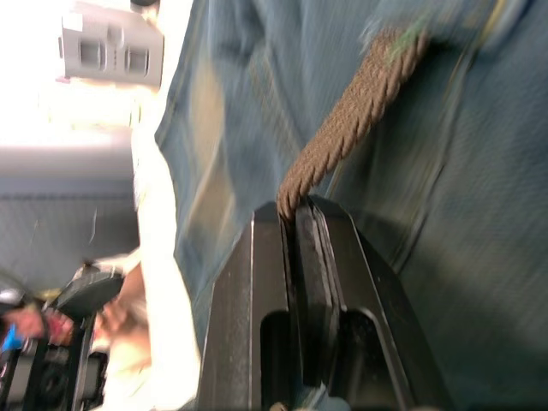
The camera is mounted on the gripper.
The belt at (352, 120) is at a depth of 7.8 cm.
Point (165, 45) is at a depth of 48.4 cm.
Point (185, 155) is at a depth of 36.8 cm.
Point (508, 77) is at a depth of 7.0 cm.
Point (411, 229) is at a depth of 9.2 cm.
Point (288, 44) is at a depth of 14.2 cm.
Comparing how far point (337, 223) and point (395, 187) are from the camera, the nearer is point (337, 223).
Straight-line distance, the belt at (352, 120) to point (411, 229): 3.6 cm.
